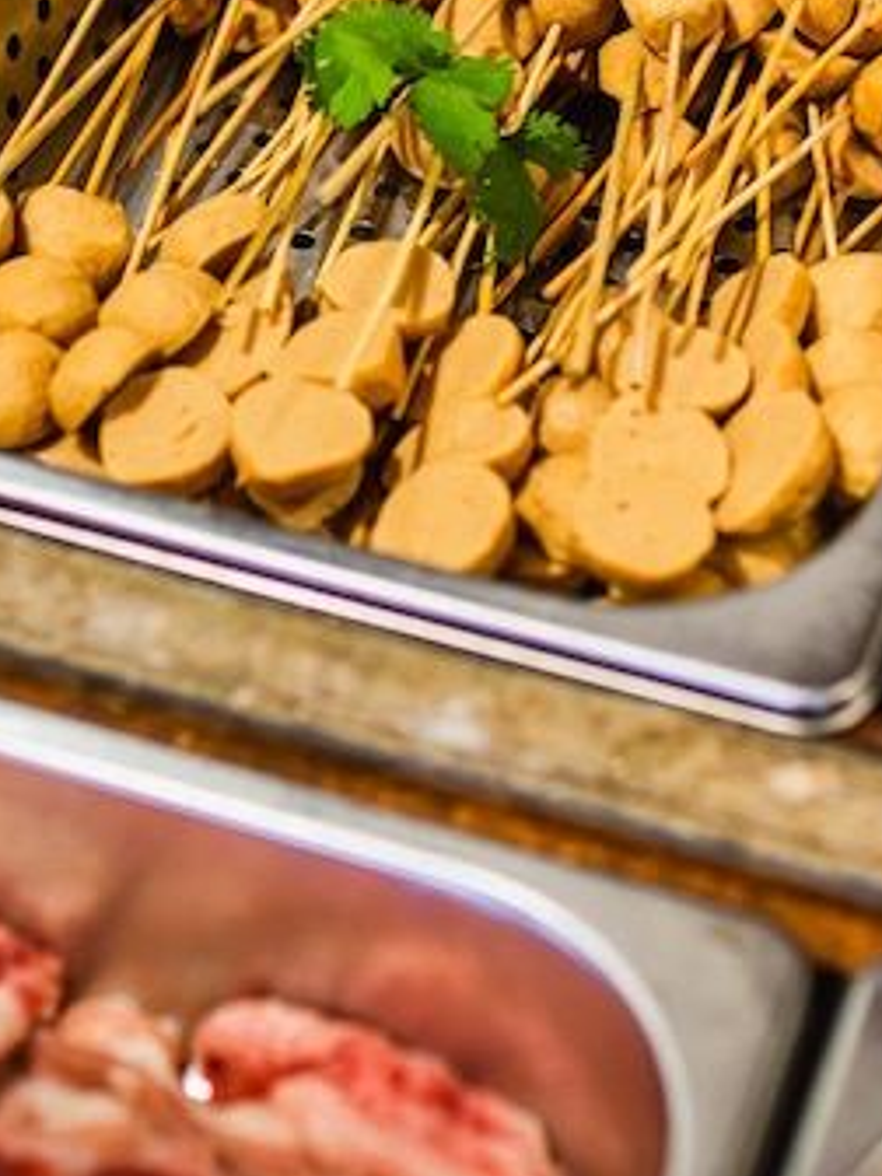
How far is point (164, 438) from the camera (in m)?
0.907
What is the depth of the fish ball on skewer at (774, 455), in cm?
87.6
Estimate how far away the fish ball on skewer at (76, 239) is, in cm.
96.6
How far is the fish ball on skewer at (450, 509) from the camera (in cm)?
87.6
